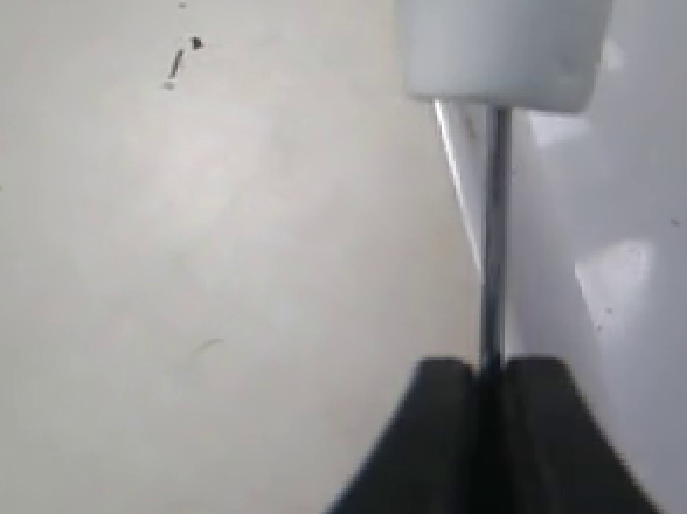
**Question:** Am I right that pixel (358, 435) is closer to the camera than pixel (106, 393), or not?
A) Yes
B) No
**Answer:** A

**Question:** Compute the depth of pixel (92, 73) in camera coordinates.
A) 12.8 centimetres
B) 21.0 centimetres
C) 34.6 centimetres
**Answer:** C

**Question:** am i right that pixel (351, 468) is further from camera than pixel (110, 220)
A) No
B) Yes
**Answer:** A

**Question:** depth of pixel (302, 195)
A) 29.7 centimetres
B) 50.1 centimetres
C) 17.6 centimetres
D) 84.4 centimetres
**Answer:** A

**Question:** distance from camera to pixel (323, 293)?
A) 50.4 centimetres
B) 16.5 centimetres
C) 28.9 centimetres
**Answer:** C

